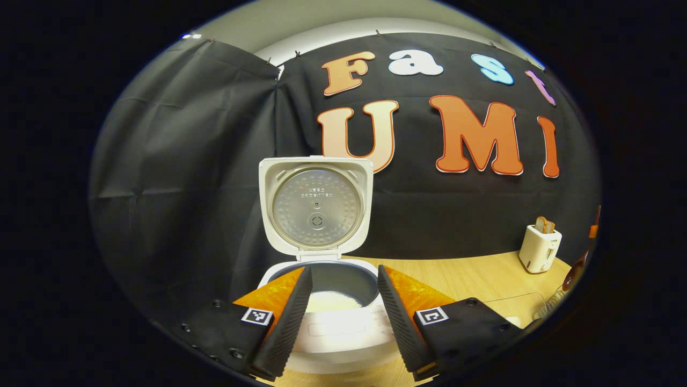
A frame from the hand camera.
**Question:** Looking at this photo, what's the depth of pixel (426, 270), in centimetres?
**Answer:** Its depth is about 47.4 centimetres.

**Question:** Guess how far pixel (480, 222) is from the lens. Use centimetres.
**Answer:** I'd say 47.4 centimetres.

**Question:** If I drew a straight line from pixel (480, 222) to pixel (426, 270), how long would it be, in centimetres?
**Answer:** Roughly 28.2 centimetres in a straight line.

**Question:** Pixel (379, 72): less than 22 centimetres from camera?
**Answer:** nope

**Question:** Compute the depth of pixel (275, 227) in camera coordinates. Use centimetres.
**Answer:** Approximately 33.9 centimetres.

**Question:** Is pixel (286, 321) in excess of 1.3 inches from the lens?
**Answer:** yep

